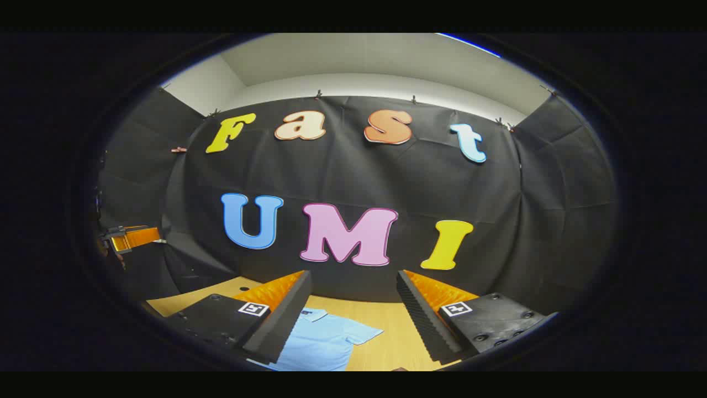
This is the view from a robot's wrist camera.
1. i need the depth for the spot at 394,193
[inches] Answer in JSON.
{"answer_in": 23.4}
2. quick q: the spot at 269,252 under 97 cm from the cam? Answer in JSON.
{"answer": true}
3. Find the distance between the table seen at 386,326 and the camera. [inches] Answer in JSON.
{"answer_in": 22.2}
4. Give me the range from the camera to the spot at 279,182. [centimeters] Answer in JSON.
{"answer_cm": 61.3}
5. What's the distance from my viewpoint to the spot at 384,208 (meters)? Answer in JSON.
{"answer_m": 0.605}
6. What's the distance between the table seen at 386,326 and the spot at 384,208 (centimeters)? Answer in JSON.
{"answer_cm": 60.5}
